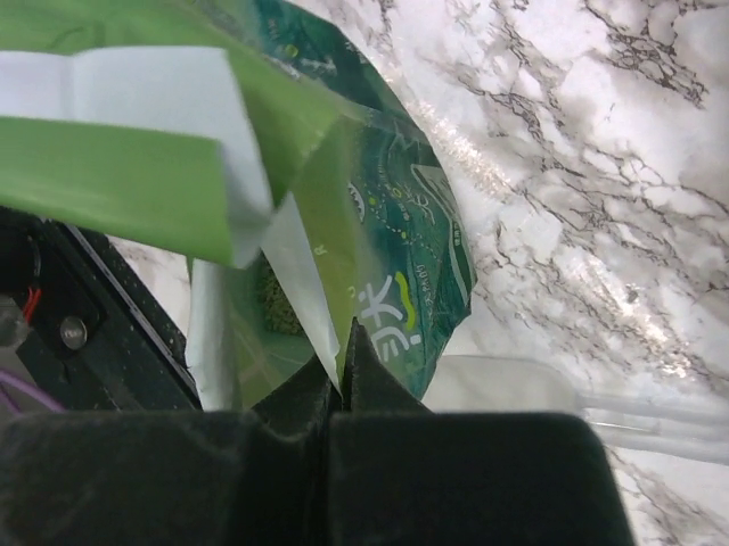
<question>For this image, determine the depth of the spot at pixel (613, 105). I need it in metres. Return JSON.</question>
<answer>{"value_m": 0.274}</answer>
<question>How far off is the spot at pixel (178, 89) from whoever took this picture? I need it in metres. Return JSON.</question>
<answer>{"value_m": 0.067}</answer>
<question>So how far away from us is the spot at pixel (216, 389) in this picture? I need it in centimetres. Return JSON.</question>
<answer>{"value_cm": 10.8}</answer>
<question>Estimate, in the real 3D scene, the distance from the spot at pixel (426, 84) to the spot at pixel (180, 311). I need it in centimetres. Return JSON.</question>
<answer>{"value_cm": 26.4}</answer>
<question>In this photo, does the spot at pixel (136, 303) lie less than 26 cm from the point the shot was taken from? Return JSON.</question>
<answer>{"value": false}</answer>
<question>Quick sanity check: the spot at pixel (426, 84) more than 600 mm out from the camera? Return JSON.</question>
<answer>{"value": false}</answer>
